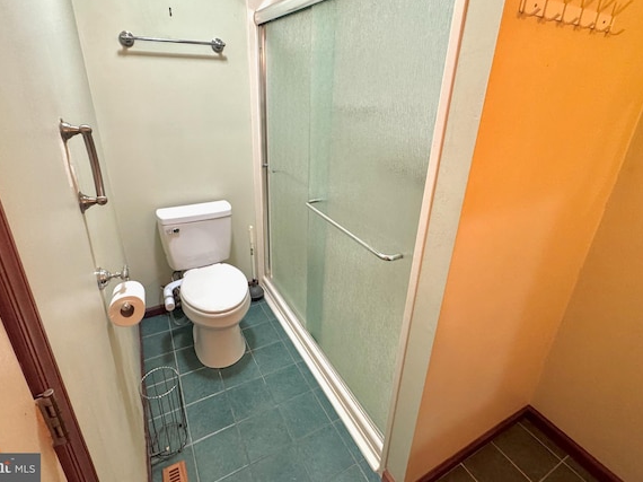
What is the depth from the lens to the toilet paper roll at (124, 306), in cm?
87.5
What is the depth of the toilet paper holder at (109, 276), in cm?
89.0
